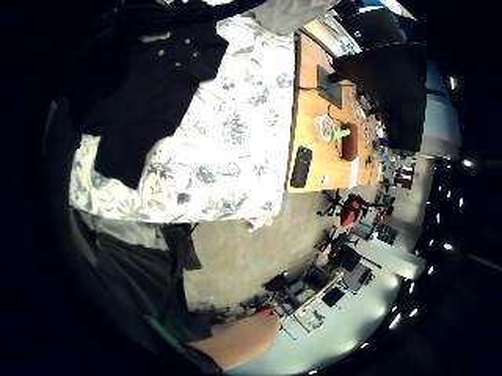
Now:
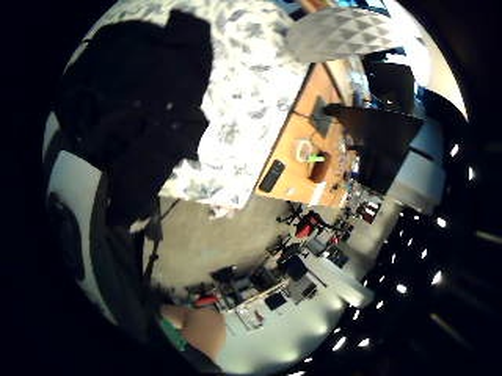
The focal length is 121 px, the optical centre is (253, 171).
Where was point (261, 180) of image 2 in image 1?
[290, 175]
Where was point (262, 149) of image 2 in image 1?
[280, 138]
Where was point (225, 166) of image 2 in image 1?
[243, 170]
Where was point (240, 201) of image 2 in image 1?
[274, 205]
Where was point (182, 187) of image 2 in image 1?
[200, 208]
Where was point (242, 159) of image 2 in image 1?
[260, 155]
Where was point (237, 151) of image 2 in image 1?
[251, 147]
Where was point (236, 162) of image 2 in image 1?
[254, 161]
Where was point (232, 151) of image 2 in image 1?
[246, 149]
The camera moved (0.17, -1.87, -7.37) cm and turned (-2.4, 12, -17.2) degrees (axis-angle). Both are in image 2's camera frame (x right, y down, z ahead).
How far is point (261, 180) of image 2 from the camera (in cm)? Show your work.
Same point in image 1: (290, 175)
Lens distortion: small
Corrected for the turn = (290, 175) rotated by (2.4, -12, 17.2) degrees = (262, 177)
Parallax in y = 177 - 180 = -3 px, too small to triangulate
Depth by eye ≈ 52.2 cm
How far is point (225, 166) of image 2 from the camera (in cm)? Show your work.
Same point in image 1: (243, 170)
Lens distortion: small
Corrected for the turn = (243, 170) rotated by (2.4, -12, 17.2) degrees = (219, 158)
Parallax in y = 158 - 166 = -8 px, too small to triangulate
Depth by eye ≈ 37.8 cm
